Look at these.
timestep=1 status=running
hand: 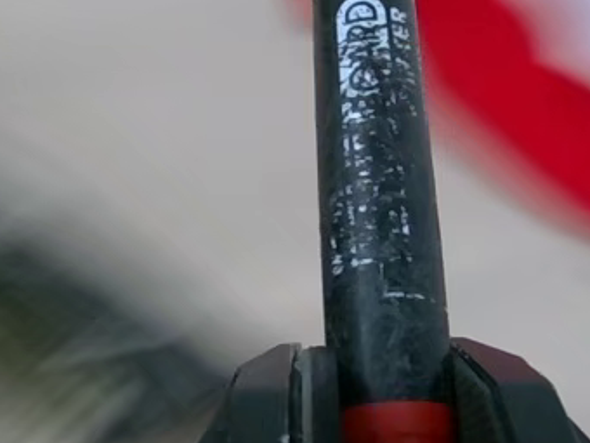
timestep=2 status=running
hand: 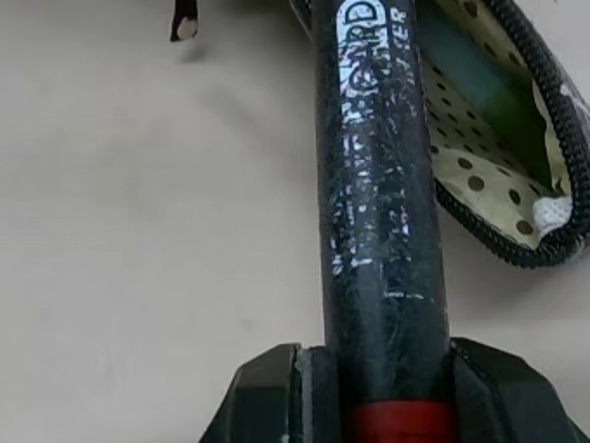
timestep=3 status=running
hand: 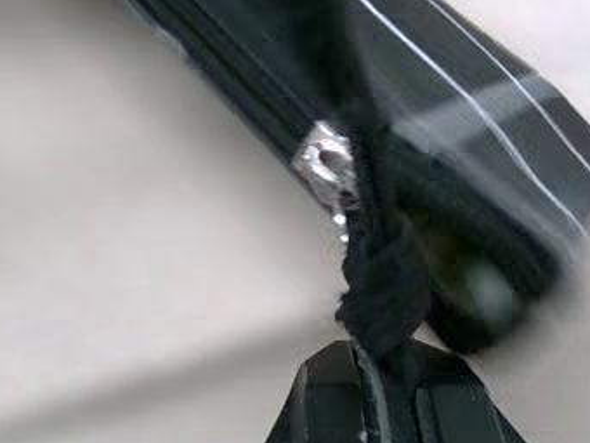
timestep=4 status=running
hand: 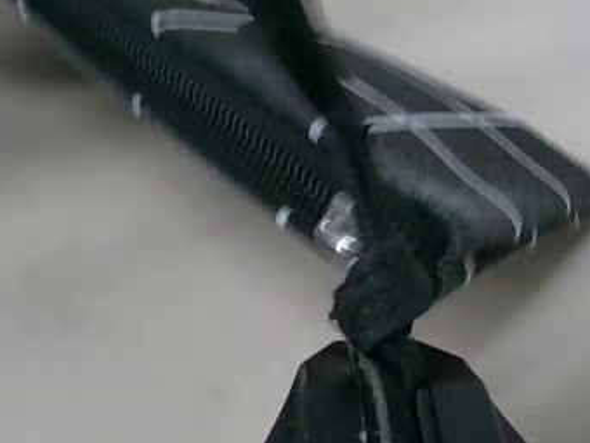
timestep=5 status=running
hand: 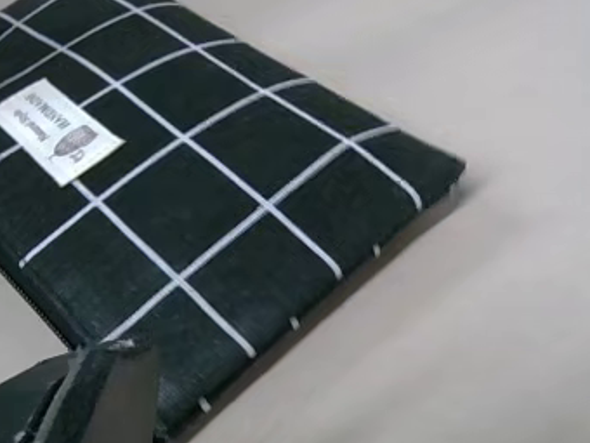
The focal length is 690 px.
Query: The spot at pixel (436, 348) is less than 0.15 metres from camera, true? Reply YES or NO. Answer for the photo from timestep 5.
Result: NO
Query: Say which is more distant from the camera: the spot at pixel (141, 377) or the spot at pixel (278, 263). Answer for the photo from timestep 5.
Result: the spot at pixel (278, 263)
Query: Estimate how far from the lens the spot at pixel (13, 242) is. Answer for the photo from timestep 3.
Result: 0.169 metres
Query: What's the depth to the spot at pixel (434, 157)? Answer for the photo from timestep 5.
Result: 0.230 metres
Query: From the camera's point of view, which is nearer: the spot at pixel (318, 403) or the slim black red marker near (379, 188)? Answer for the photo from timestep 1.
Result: the spot at pixel (318, 403)
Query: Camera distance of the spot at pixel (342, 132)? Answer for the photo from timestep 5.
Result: 0.236 metres
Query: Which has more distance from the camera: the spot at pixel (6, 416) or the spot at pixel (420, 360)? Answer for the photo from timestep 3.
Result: the spot at pixel (6, 416)
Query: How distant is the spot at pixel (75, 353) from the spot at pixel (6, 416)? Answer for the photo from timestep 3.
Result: 0.020 metres
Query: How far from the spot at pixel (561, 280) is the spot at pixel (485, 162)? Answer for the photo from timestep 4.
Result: 0.065 metres
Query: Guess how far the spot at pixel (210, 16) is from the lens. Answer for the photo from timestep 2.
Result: 0.248 metres
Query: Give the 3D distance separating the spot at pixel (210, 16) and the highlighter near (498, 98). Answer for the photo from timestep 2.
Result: 0.109 metres
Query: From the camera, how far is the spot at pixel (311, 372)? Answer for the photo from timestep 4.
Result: 0.076 metres
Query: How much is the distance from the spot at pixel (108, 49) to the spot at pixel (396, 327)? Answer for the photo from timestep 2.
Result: 0.178 metres
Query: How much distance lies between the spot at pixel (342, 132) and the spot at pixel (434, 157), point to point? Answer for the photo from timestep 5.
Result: 0.032 metres
